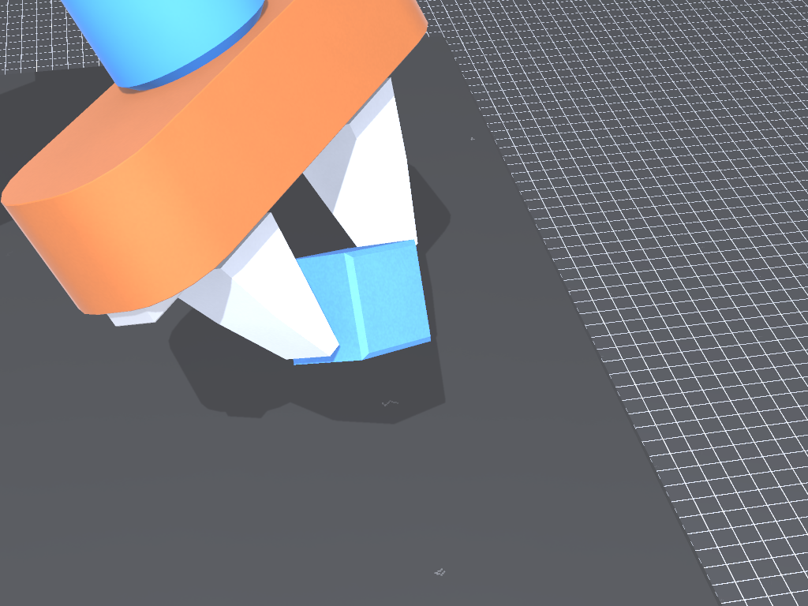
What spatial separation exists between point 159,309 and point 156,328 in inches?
9.35

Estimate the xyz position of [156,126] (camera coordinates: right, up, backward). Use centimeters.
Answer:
(-5.4, 3.8, -33.0)

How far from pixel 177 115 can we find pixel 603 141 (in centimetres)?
176.3

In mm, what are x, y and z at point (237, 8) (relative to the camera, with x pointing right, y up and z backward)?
(-38, 68, -351)

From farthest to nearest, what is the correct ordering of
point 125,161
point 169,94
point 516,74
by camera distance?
1. point 516,74
2. point 169,94
3. point 125,161

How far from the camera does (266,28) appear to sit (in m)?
0.352

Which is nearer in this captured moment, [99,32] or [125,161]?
[125,161]

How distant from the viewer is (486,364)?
0.561m

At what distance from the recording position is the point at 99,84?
739 mm

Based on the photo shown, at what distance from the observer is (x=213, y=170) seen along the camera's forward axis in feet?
1.104

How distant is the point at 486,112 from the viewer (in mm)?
2121

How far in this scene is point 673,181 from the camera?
197.2cm

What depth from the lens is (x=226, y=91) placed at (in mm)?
341

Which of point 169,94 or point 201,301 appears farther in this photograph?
point 201,301

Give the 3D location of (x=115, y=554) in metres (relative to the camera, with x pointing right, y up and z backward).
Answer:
(-0.092, -0.080, -0.482)

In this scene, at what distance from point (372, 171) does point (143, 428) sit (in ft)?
0.584

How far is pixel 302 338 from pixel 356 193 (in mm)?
49

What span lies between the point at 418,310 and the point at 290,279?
4.5cm

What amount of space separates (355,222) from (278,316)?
0.177 ft

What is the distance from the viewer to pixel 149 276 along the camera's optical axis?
1.090ft

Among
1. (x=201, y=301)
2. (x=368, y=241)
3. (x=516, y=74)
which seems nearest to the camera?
(x=201, y=301)

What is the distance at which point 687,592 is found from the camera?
0.468 metres

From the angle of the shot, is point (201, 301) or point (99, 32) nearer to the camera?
point (99, 32)
